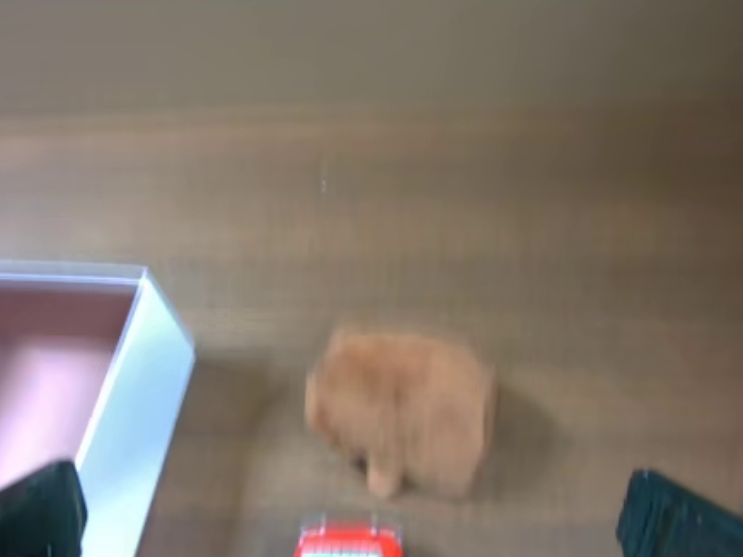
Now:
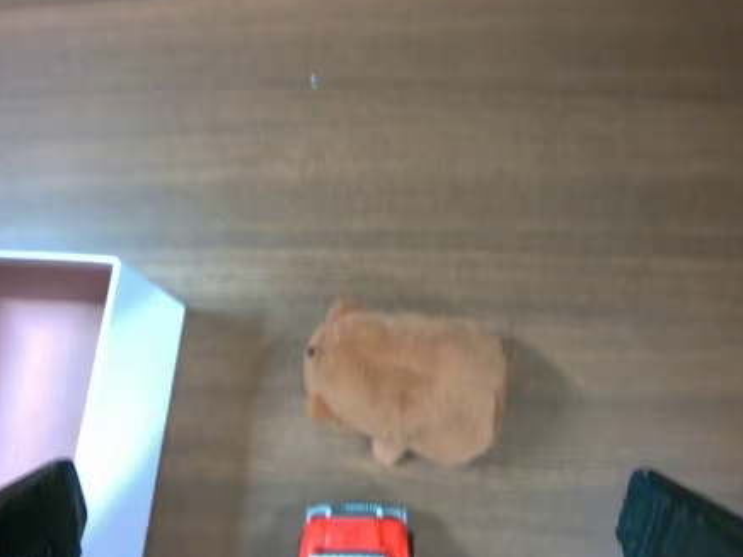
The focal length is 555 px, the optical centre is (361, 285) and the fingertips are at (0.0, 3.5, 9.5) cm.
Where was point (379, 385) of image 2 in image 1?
[376, 385]
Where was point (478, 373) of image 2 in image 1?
[468, 376]
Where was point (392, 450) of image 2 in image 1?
[388, 476]
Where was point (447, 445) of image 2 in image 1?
[440, 452]
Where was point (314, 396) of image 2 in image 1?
[314, 408]
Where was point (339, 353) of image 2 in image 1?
[340, 361]
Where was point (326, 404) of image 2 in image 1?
[325, 411]
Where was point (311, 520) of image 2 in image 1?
[305, 535]
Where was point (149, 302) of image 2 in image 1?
[165, 330]
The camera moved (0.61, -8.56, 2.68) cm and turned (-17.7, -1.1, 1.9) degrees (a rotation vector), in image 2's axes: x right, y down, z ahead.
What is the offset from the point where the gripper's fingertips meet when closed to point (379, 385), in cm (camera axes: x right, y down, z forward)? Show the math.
Match in image 1: (376, 385)
Lens distortion: small
Corrected for the turn = (376, 385) rotated by (17.7, 1.1, -1.9) degrees = (387, 211)
Shift in y = 211 − 385 = -174 px
Pixels from centre = 211 − 285 = -74 px
Depth = (focal length × move down − pixels from centre × move ahead) / shift = (555 × (-8.56) − (-74) × 2.68) / (-174) = (-4750.8 − (-198.32)) / (-174) = -4552.48 / (-174) = 26.2 cm
Right of the camera = (x − centre x) × depth / focal length = (379 − 361) × 26.2 / 555 = 0.8 cm
Down from the camera = (y − centre y) × depth / focal length = (385 − 285) × 26.2 / 555 = 4.7 cm
Offset = (right, down, depth) − fingertips = (0.8, 4.7, 26.2) − (0.0, 3.5, 9.5) = (0.8, 1.2, 16.7) cm
Between the fingers? no
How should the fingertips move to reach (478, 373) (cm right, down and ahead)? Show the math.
Match in image 1: (468, 376)
Lens distortion: small
Corrected for the turn = (468, 376) rotated by (17.7, 1.1, -1.9) degrees = (479, 199)
Shift in y = 199 − 373 = -174 px
Pixels from centre = 199 − 285 = -86 px
Depth = (focal length × move down − pixels from centre × move ahead) / shift = (555 × (-8.56) − (-86) × 2.68) / (-174) = (-4750.8 − (-230.48)) / (-174) = -4520.32 / (-174) = 26.0 cm
Right of the camera = (x − centre x) × depth / focal length = (478 − 361) × 26.0 / 555 = 5.5 cm
Down from the camera = (y − centre y) × depth / focal length = (373 − 285) × 26.0 / 555 = 4.1 cm
Offset = (right, down, depth) − fingertips = (5.5, 4.1, 26.0) − (0.0, 3.5, 9.5) = (5.5, 0.6, 16.5) cm
Between the fingers? no
